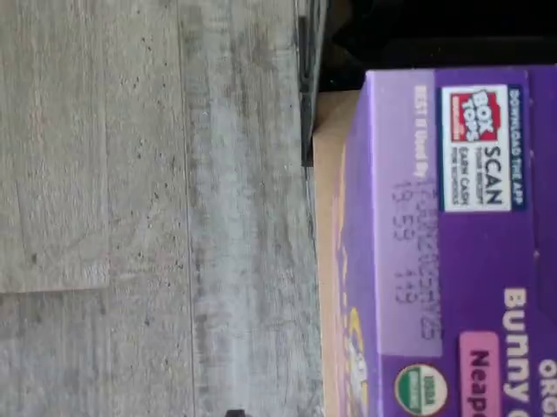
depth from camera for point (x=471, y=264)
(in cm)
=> 10.2
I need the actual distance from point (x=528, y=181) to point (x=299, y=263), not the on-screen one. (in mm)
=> 279
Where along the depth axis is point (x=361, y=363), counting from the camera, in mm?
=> 123
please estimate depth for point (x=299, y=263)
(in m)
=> 0.376
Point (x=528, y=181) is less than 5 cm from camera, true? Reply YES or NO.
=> NO
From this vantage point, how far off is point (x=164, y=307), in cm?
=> 37.2
